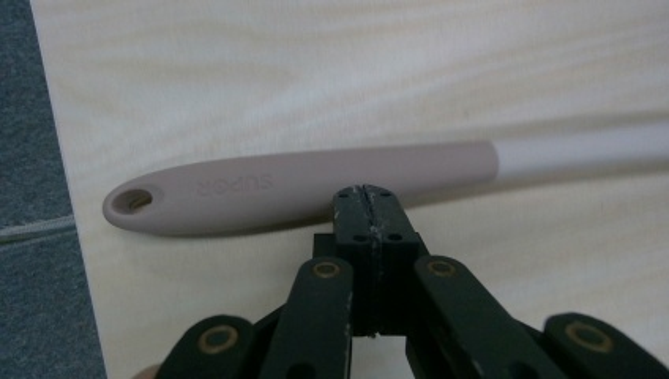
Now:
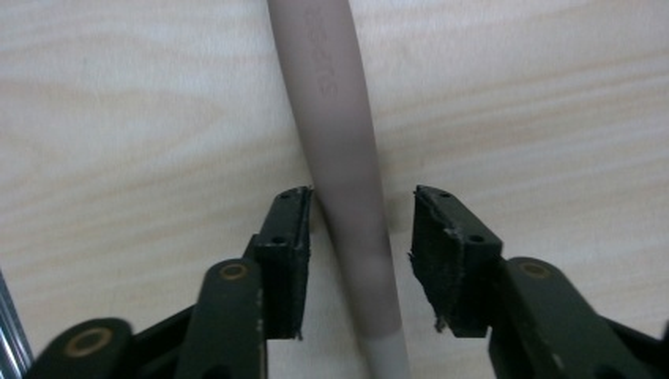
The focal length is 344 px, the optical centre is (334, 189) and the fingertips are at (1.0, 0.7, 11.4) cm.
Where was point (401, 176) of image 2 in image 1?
[449, 125]
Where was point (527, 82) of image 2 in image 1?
[541, 47]
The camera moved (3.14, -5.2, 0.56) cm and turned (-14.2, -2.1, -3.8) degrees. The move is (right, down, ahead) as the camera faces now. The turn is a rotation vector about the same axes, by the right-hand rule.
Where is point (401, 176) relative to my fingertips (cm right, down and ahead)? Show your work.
In image 1: (449, 125)
Lens distortion: small
Corrected for the turn = (449, 125) rotated by (14.2, 2.1, 3.8) degrees = (481, 38)
Disparity in y = 38 - 176 = -138 px
Pixels from centre = 38 - 189 = -151 px
Depth = (focal length * move down - pixels from centre * move ahead) / disparity = (344 * (-5.2) - (-151) * 0.56) / (-138) = (-1788.8 - (-84.56)) / (-138) = -1704.24 / (-138) = 12.3 cm
Right of the camera = (x - centre x) * depth / focal length = (401 - 334) * 12.3 / 344 = 2.4 cm
Down from the camera = (y - centre y) * depth / focal length = (176 - 189) * 12.3 / 344 = -0.5 cm
Offset = (right, down, depth) - fingertips = (2.4, -0.5, 12.3) - (1.0, 0.7, 11.4) = (1.4, -1.2, 0.9) cm
Between the fingers? maybe
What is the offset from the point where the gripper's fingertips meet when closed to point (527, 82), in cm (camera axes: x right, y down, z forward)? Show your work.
In image 1: (541, 47)
Lens distortion: small
Corrected for the turn = (541, 47) rotated by (14.2, 2.1, 3.8) degrees = (605, -54)
Disparity in y = -54 - 82 = -136 px
Pixels from centre = -54 - 189 = -243 px
Depth = (focal length * move down - pixels from centre * move ahead) / disparity = (344 * (-5.2) - (-243) * 0.56) / (-136) = (-1788.8 - (-136.08)) / (-136) = -1652.72 / (-136) = 12.2 cm
Right of the camera = (x - centre x) * depth / focal length = (527 - 334) * 12.2 / 344 = 6.8 cm
Down from the camera = (y - centre y) * depth / focal length = (82 - 189) * 12.2 / 344 = -3.8 cm
Offset = (right, down, depth) - fingertips = (6.8, -3.8, 12.2) - (1.0, 0.7, 11.4) = (5.8, -4.5, 0.8) cm
Between the fingers? no
